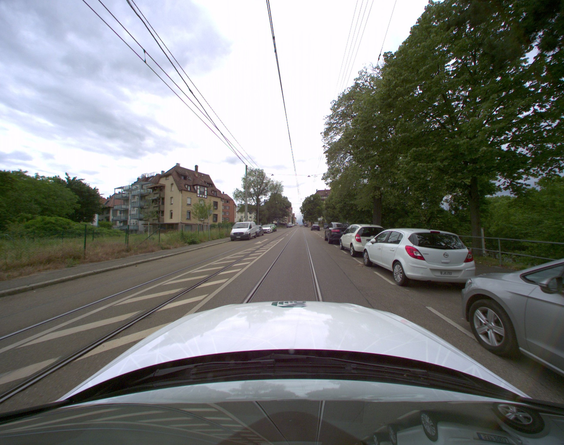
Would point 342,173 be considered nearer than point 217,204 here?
Yes

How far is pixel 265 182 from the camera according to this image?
7078 centimetres

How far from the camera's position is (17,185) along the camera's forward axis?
1517 inches

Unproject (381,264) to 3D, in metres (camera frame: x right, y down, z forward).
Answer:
(3.00, 1.35, 6.65)

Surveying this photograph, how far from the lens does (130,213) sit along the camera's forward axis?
56.2m

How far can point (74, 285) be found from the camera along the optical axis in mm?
5577

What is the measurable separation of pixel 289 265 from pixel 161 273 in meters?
4.13

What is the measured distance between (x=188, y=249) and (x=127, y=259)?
4.25 meters

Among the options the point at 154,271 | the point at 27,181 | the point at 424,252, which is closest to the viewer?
the point at 424,252

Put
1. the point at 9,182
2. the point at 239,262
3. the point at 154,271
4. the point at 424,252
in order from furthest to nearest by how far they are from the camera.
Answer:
the point at 9,182 > the point at 239,262 > the point at 154,271 > the point at 424,252

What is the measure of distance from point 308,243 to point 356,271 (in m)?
9.09

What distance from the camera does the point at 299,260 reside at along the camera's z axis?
857 cm

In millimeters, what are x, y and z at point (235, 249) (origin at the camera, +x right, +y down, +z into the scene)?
(-2947, 1664, 12440)

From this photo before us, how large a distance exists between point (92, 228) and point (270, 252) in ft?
114

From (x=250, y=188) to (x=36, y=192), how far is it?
1778 inches

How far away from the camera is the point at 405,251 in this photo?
5.29 meters

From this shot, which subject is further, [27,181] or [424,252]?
[27,181]

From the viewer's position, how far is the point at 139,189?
51.2m

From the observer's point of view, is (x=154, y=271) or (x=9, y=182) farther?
(x=9, y=182)

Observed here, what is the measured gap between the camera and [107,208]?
67046mm

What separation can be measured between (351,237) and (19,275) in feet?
39.6

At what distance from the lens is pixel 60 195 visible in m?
41.9

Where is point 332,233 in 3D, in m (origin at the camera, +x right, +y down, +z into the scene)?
(3.42, 0.92, 15.55)
